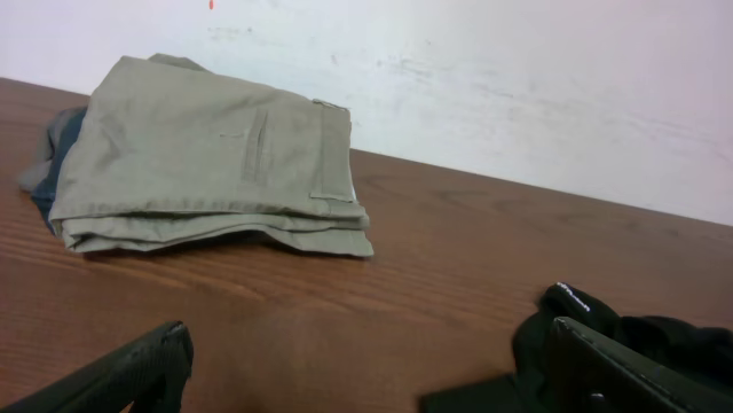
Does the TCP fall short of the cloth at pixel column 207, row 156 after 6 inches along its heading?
Yes.
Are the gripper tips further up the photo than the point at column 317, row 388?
Yes.
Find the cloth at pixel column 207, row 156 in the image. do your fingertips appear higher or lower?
In the image, the fingertips appear lower than the cloth at pixel column 207, row 156.
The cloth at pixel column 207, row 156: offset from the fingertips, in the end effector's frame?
Move 15.4 centimetres left, 4.0 centimetres down and 26.8 centimetres forward.
